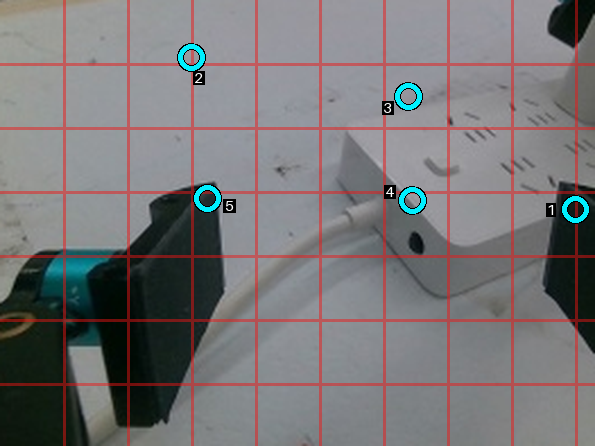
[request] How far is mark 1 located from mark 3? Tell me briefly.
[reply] Somewhere around 8.9 inches.
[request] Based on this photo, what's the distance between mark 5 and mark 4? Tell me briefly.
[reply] They're about 4.1 inches apart.
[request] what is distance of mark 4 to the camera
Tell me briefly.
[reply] Depth: 7.3 inches.
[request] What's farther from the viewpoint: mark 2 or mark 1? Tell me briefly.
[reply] Mark 2 is further.
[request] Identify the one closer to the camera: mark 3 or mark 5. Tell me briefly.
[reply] Mark 5 is nearer.
